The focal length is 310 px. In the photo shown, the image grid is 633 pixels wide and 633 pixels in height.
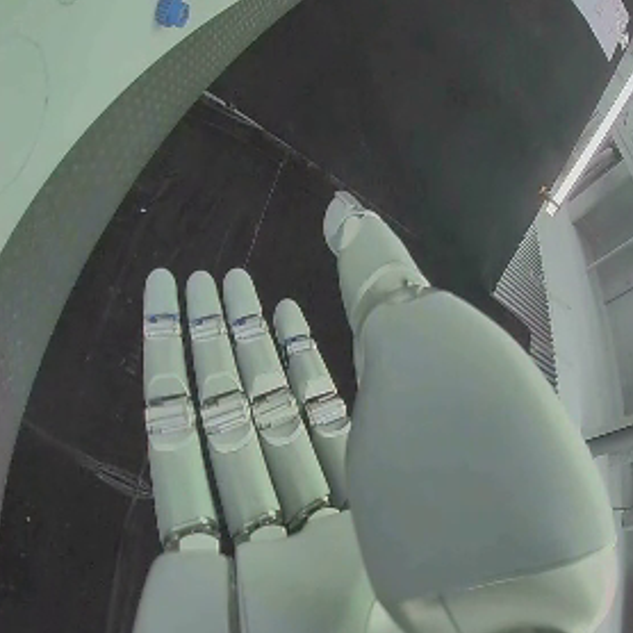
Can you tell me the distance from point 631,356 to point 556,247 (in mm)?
1027

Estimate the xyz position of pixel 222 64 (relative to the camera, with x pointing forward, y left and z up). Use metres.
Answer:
(0.357, 0.139, 0.262)

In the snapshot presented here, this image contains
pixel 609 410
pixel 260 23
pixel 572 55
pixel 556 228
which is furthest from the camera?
pixel 556 228

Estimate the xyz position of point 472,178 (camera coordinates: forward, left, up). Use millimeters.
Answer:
(923, -520, 390)

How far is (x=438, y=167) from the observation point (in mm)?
926

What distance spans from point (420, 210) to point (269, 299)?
573 millimetres

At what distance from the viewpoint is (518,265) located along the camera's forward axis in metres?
1.522

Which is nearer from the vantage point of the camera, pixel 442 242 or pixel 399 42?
pixel 399 42

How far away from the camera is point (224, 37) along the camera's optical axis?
0.312 metres

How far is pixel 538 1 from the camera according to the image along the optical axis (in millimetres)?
594

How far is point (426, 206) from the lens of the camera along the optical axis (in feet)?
3.257

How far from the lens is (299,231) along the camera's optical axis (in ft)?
3.037

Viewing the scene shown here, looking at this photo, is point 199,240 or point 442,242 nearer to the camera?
point 199,240

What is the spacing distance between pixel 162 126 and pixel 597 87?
1.308 metres

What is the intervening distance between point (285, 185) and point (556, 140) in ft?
3.164

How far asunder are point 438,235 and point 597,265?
227.8cm

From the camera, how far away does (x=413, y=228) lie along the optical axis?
3.421ft

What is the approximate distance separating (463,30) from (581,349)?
1866mm

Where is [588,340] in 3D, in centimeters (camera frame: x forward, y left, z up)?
(164.2, -196.2, -13.9)

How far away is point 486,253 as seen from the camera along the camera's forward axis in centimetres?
105.0

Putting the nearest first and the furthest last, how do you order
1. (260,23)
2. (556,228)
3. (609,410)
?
(260,23) < (609,410) < (556,228)

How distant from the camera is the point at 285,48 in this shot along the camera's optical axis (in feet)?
2.662

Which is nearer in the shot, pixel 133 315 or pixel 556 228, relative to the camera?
pixel 133 315
